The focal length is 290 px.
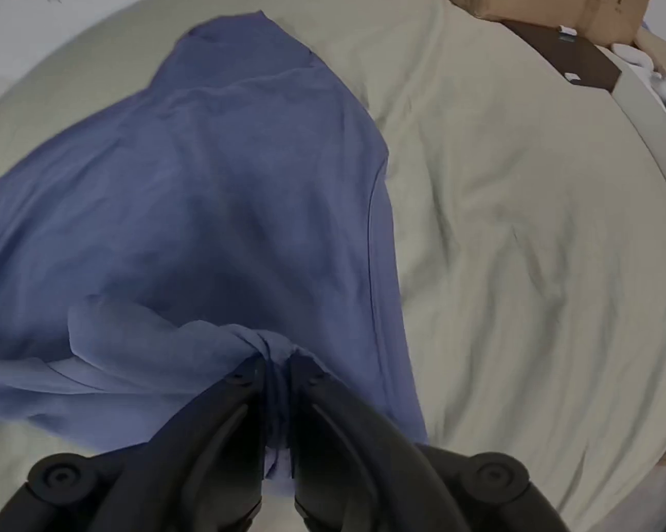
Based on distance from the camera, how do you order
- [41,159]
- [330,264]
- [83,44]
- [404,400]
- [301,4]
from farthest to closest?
[83,44], [301,4], [41,159], [330,264], [404,400]

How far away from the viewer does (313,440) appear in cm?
7.7

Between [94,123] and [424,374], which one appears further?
[94,123]

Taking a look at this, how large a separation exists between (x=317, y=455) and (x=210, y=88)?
29.9cm

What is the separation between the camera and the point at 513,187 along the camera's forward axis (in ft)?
0.668

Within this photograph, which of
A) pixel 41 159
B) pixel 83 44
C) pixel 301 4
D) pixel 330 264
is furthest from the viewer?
pixel 83 44

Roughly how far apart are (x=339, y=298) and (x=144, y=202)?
17.8 centimetres

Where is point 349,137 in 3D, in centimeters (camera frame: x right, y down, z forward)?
(1.5, -9.7, 20.9)

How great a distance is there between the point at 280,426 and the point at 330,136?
19.6 cm

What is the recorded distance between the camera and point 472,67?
0.254 meters

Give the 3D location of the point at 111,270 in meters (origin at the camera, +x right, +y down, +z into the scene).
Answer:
(-0.173, 0.007, 0.185)

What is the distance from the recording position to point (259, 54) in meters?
0.241

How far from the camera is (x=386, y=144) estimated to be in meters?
0.217

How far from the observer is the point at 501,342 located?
168mm

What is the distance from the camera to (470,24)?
0.293 m

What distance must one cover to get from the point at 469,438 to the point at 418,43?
37.8 centimetres

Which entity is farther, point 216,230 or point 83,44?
point 83,44

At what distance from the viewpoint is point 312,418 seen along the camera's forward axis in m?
0.078

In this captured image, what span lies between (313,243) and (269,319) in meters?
0.056

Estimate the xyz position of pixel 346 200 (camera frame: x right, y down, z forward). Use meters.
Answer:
(0.010, -0.044, 0.193)

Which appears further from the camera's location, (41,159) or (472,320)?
(41,159)

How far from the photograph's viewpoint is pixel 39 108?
12.00 inches

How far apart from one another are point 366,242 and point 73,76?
2.104 feet
